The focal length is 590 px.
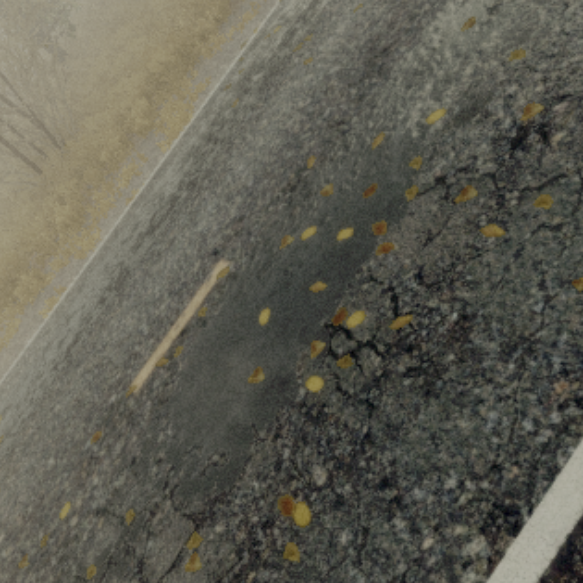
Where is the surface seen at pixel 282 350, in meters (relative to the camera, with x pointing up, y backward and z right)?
(-0.45, -4.42, -0.09)

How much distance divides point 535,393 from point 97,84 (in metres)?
14.3

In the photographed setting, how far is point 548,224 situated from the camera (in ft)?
12.0

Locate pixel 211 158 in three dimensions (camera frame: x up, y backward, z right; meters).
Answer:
(1.63, -7.36, -1.02)

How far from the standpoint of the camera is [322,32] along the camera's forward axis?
23.6 feet

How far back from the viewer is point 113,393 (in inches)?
221

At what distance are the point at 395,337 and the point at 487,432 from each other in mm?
899

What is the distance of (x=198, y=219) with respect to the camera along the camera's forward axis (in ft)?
21.6

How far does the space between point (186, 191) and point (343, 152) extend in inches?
103

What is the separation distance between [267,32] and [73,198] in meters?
4.67

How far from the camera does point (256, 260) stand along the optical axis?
17.5ft

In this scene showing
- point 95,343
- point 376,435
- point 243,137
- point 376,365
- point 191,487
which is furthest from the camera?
point 243,137

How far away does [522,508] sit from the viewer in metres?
2.85

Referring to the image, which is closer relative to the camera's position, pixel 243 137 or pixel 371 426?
pixel 371 426

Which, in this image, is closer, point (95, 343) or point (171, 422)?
point (171, 422)

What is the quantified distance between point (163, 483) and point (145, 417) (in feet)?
2.65

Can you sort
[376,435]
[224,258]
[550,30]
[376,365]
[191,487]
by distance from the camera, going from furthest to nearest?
[224,258] → [550,30] → [191,487] → [376,365] → [376,435]

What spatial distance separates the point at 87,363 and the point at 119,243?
214 cm

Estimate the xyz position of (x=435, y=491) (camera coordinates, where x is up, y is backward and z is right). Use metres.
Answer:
(-1.05, -3.13, 0.74)

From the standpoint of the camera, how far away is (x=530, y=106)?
13.9 feet

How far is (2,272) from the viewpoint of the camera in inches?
399

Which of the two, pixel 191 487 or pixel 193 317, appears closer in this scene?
pixel 191 487

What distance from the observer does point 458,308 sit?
3.70 m
